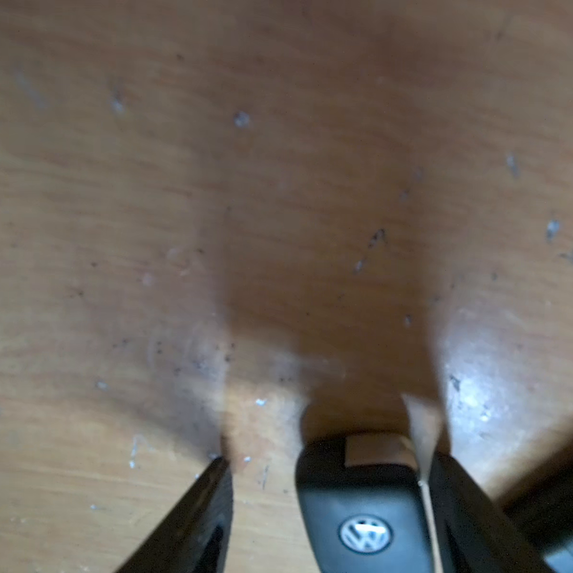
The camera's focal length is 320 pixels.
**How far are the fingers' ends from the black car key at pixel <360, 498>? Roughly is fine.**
2 cm

